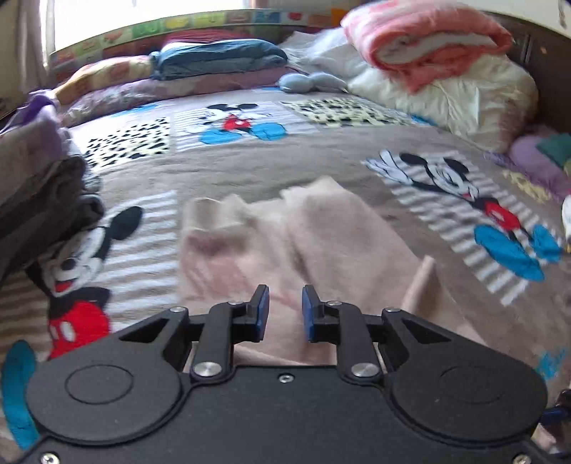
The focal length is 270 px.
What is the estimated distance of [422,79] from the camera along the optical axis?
645 millimetres

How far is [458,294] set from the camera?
0.23m

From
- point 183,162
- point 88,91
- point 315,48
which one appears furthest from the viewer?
point 315,48

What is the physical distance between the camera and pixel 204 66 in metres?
0.89

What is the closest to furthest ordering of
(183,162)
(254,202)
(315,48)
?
(254,202)
(183,162)
(315,48)

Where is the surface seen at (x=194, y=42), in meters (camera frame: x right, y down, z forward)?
(-0.434, -0.881, 0.974)

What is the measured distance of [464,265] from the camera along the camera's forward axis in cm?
25.4

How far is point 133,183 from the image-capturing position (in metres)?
0.37

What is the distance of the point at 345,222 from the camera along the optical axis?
26.7cm

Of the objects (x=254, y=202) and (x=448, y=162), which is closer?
(x=254, y=202)

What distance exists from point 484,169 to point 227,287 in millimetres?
570

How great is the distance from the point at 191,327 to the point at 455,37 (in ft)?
3.24

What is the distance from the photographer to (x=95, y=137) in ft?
1.98

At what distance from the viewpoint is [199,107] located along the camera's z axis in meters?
0.72

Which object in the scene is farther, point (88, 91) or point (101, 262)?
point (88, 91)

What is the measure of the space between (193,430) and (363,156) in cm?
46.9

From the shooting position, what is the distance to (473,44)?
544 mm

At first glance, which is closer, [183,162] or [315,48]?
[183,162]

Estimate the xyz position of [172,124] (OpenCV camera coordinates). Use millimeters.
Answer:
(-292, -268, 601)

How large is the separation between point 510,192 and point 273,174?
0.47 meters

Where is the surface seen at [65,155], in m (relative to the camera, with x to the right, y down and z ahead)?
(-0.290, -0.097, 0.249)

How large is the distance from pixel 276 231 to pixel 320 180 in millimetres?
111

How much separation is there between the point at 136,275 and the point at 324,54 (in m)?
1.16
